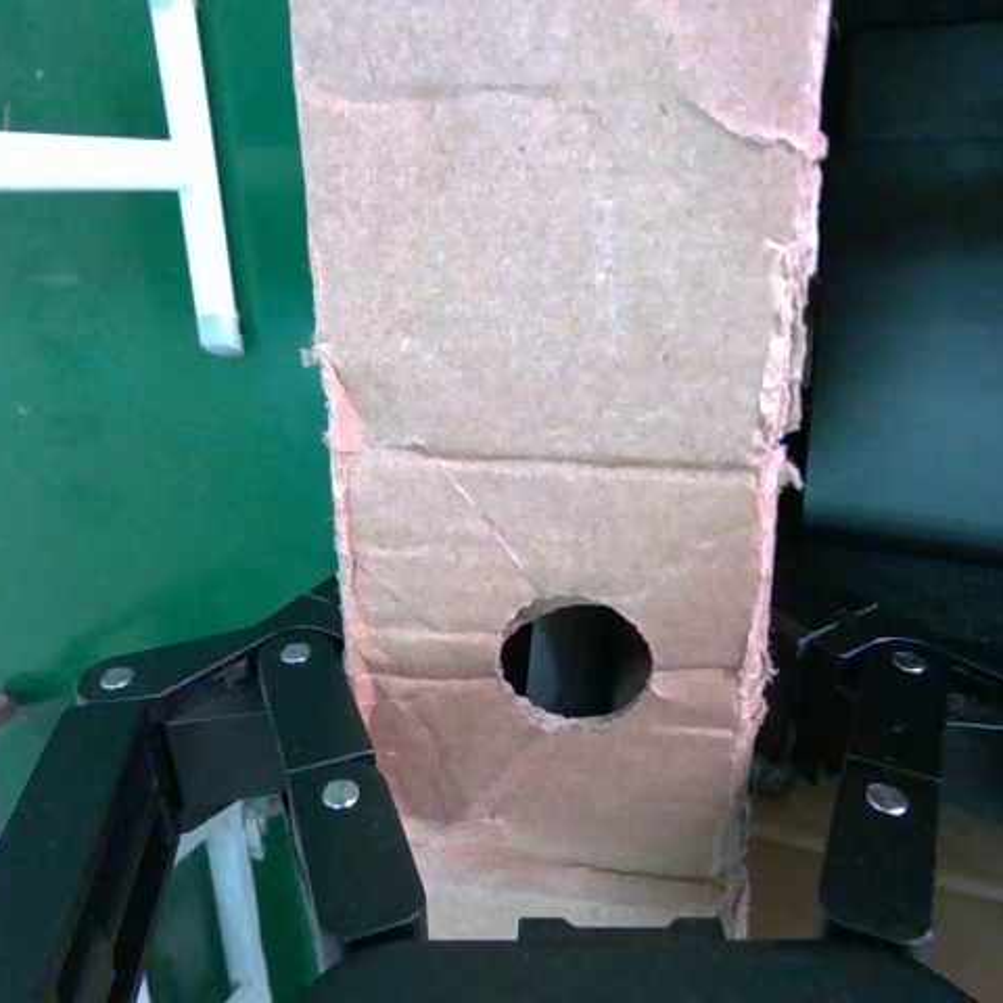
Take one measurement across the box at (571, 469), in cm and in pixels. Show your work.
Real size ≈ 5.4 cm
Opposite edges: (331, 469), (780, 469)
Size in the image = 780 - 331 = 449 px
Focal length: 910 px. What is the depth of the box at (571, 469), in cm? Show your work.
Depth = focal length · real size / size in the image = 910 · 5.4 / 449 = 10.9 cm
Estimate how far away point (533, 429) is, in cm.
10.7
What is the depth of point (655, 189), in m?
0.10
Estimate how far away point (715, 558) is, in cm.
10.8
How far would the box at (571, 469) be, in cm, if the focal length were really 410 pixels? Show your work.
Depth = focal length · real size / size in the image = 410 · 5.4 / 449 = 4.9 cm
